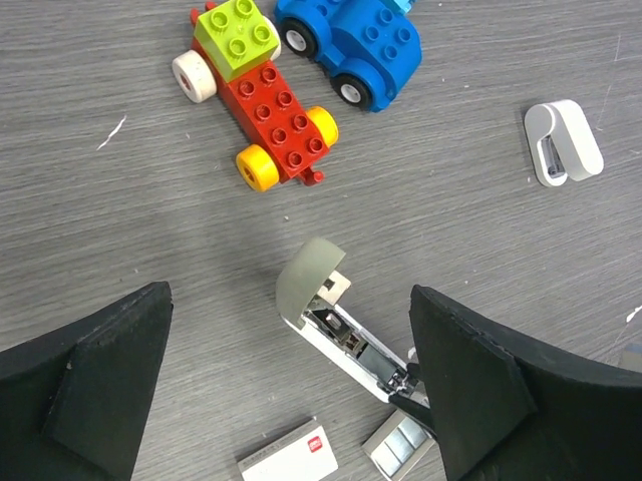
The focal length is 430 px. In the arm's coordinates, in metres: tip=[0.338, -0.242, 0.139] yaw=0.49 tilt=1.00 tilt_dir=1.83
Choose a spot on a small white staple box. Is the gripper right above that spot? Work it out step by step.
Small white staple box: pixel (295, 460)
Going straight down, the gripper lands at: (223, 289)
Offset right in the picture ≈ 0.042 m
Offset up in the picture ≈ -0.103 m
Picture right, in the arm's axes = (cos(yaw), sin(yaw)) = (cos(0.49), sin(0.49)) = (0.882, 0.471)
Picture up, in the arm's axes = (-sin(yaw), cos(yaw)) = (-0.471, 0.882)
Move = offset right * picture right + offset up * picture up = 0.042 * (0.882, 0.471) + (-0.103) * (-0.471, 0.882) = (0.086, -0.071) m
New position = tip + move = (0.338, -0.242) + (0.086, -0.071) = (0.424, -0.313) m
Distance to move = sqrt(0.086^2 + (-0.071)^2) = 0.112 m
Lined up (within 0.02 m)? 0.112 >= 0.02, so no
